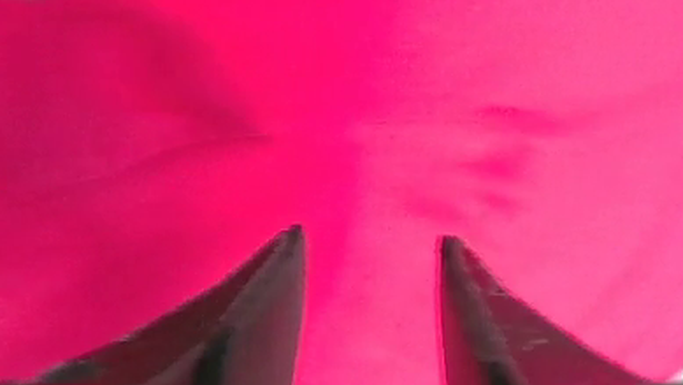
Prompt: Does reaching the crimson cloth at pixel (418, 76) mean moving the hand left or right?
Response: right

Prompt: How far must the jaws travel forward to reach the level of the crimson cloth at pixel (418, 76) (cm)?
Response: 10.1 cm

